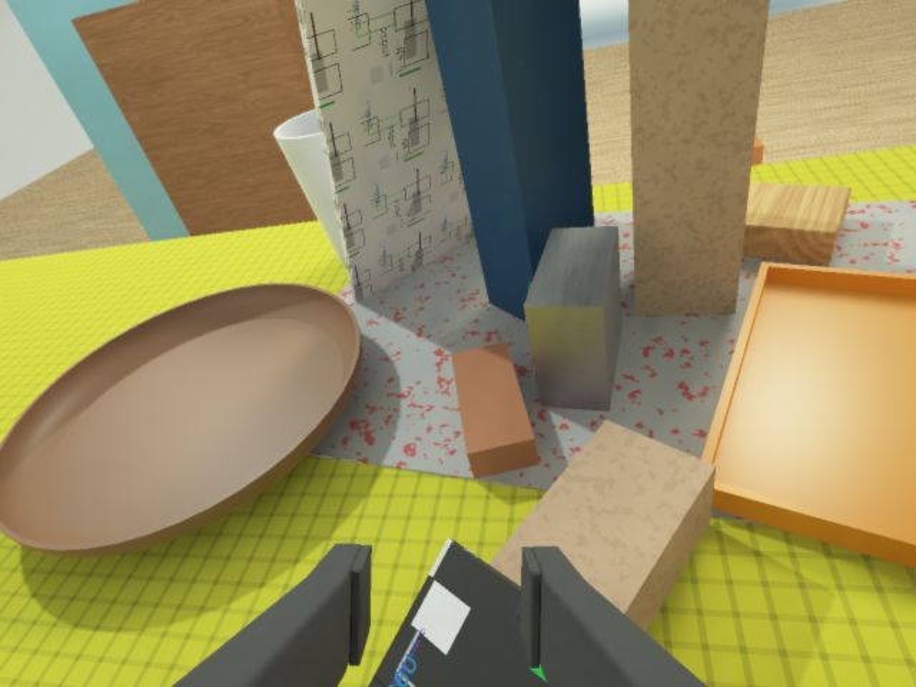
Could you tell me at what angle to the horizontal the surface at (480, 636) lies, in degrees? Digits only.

26

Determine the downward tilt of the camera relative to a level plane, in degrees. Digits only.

37

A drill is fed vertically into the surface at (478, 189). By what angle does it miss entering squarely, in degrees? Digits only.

90

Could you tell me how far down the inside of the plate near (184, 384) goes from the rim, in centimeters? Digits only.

2

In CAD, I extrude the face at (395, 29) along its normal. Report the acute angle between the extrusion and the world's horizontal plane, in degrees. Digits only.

22

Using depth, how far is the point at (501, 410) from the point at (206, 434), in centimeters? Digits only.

18

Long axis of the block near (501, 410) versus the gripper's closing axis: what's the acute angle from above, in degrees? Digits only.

84

